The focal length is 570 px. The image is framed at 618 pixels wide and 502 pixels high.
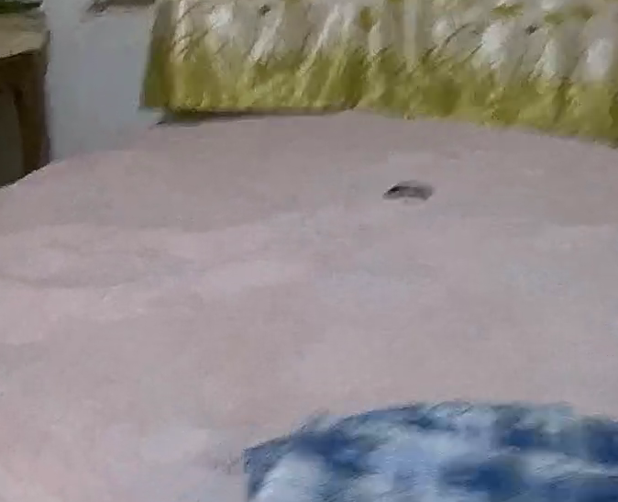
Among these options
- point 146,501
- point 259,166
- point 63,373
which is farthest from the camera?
point 259,166

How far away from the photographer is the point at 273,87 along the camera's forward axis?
1151mm

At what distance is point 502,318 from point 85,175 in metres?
0.66

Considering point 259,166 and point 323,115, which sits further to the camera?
point 323,115

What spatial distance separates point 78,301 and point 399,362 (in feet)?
0.85

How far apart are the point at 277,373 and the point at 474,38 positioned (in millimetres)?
977

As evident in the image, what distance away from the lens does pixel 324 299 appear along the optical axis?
408mm

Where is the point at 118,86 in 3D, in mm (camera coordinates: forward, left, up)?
(1353, 498, 434)

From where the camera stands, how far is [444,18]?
1085 millimetres

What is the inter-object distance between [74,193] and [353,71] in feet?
2.15

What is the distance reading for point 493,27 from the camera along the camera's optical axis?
3.480 ft

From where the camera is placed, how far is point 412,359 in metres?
0.33

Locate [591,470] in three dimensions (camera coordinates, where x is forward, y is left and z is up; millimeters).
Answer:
(194, -113, -86)

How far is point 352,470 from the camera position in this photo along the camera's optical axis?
7.65 inches

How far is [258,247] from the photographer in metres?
0.50

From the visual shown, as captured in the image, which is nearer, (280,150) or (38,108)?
(280,150)

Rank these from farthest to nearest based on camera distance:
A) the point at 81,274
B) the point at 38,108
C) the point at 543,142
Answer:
the point at 38,108 → the point at 543,142 → the point at 81,274

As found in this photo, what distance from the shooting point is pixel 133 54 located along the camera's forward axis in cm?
132.0

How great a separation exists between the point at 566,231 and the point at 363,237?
221 millimetres

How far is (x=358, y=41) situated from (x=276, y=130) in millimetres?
288

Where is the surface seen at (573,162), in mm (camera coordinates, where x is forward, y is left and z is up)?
(865, -425, 164)

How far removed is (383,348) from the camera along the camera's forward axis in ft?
1.13

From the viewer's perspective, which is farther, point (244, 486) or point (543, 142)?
point (543, 142)
